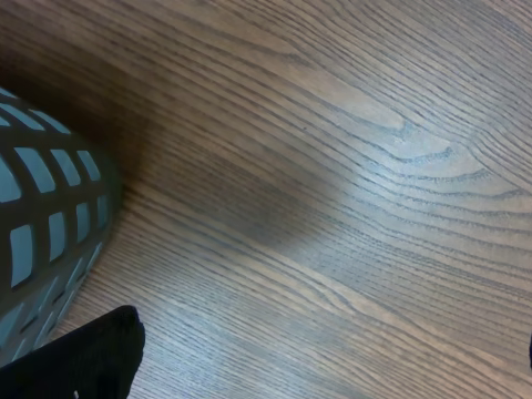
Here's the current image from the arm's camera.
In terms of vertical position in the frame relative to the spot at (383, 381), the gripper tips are further up.
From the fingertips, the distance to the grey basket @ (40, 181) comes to 120 mm.
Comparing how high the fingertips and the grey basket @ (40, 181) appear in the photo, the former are lower.
